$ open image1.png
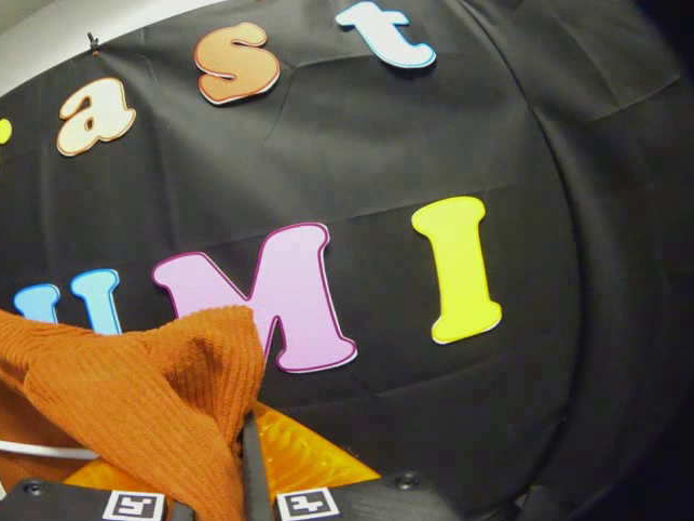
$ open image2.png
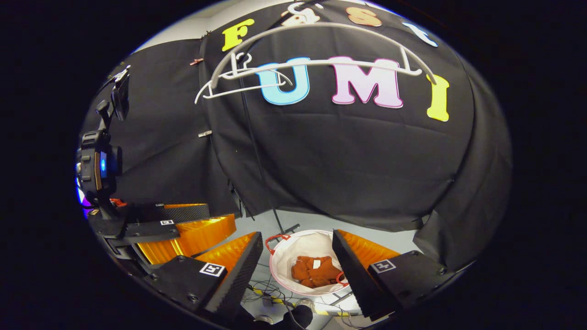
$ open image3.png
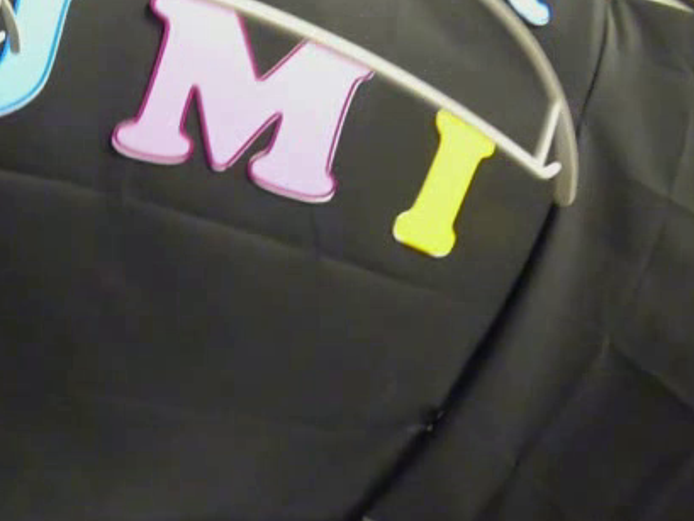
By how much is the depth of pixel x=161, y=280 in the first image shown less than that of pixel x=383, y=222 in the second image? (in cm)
42.6 centimetres
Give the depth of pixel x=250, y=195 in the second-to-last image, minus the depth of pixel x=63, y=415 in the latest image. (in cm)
54.1 centimetres
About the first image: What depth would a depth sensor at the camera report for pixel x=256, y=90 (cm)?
66.5 centimetres
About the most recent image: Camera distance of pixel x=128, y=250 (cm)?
72.5 centimetres
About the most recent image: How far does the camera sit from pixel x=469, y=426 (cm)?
116.2 centimetres
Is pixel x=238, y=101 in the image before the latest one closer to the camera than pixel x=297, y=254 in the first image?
No
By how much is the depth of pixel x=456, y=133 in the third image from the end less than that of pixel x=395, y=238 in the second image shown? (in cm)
25.2 centimetres
